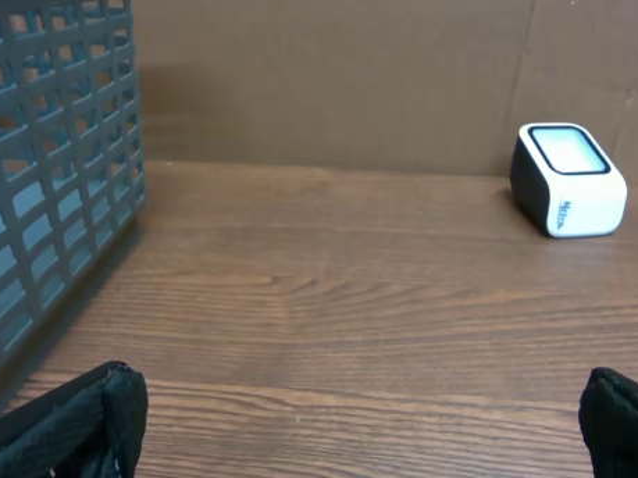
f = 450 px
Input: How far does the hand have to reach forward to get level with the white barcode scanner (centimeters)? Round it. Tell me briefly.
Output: Around 37 cm to go.
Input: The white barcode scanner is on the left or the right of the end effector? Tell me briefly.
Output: Should be right.
